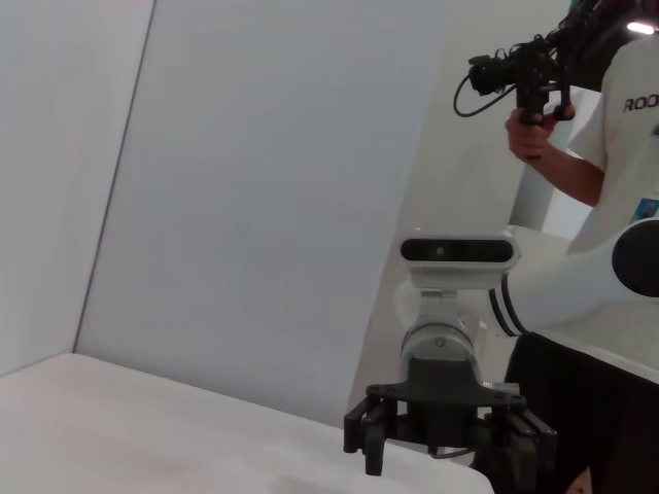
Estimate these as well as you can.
Along the camera's viewing axis, the spot at (251,382) is 887 millimetres out.
The photo places the spot at (63,398) at a depth of 748 millimetres.
Measured from the camera, the spot at (85,183) is 772 millimetres away.
The spot at (318,354) lies at roughly 879 millimetres from the camera.
The photo places the spot at (211,243) at a depth of 861 millimetres.
Of the spot at (383,137) and the spot at (427,176), the one farther from the camera is the spot at (427,176).
Measured in 3D, the distance from the spot at (251,382) to the spot at (211,243) is 205 millimetres.
